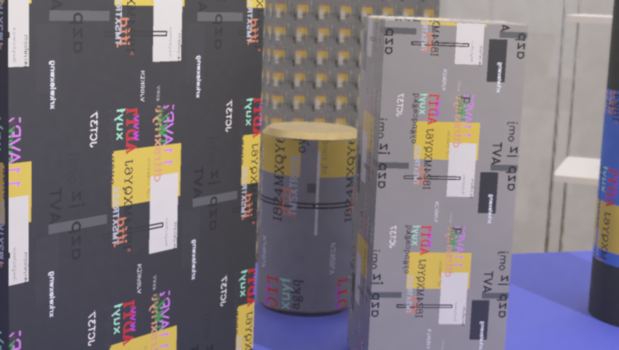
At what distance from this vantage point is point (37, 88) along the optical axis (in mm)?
499

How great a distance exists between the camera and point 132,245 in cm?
56.0

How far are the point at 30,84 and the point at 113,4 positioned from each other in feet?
0.198

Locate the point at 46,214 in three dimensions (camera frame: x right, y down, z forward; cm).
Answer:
(-11.9, 1.8, 51.3)

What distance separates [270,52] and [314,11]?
200 mm

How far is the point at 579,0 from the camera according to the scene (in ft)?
7.671

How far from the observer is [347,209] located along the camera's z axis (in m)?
0.742

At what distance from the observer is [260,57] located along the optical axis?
62.1 cm

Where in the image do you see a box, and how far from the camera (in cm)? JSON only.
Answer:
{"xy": [435, 182], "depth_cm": 60.9}

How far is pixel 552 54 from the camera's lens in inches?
147.08

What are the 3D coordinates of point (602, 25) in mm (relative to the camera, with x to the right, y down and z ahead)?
(948, -485, 3672)

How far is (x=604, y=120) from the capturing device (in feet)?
2.500

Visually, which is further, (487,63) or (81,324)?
(487,63)

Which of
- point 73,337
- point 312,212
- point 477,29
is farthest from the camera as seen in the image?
point 312,212

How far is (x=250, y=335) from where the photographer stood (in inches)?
25.42

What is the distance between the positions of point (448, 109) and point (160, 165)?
155mm

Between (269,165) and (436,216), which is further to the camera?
(269,165)

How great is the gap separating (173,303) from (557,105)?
5.322 feet
